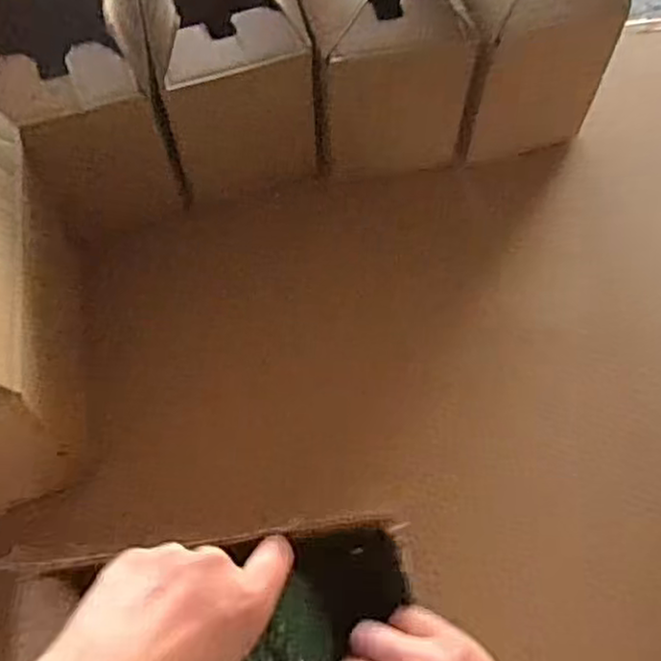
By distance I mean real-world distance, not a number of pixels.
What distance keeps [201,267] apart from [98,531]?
0.282 meters

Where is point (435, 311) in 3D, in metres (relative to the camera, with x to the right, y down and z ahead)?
(0.114, -0.021, 0.752)

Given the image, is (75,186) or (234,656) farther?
(75,186)

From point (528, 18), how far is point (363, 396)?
411mm

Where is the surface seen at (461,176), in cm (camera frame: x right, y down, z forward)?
(13.8, -16.2, 71.9)

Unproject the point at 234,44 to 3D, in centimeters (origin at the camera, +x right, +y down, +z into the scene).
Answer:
(-8.0, -23.9, 57.3)

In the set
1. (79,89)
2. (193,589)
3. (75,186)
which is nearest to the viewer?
(193,589)

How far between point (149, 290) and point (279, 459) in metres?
0.230

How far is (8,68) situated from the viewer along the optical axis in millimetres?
539

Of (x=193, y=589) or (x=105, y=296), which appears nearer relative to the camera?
(x=193, y=589)

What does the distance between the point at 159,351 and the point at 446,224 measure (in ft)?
1.079

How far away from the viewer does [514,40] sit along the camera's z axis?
0.630 meters

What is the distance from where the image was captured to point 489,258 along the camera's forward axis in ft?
2.395

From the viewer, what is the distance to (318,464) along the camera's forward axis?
769 mm

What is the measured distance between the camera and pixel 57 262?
653 mm

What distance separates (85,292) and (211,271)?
0.420ft

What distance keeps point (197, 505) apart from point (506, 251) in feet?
1.376

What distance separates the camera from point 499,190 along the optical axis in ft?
2.349

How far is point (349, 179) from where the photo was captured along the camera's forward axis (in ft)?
2.391

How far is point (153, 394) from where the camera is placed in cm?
72.4

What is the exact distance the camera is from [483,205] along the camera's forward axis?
28.44 inches

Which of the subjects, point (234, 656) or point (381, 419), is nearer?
point (234, 656)

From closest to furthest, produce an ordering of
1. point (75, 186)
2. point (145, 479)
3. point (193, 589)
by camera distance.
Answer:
1. point (193, 589)
2. point (75, 186)
3. point (145, 479)
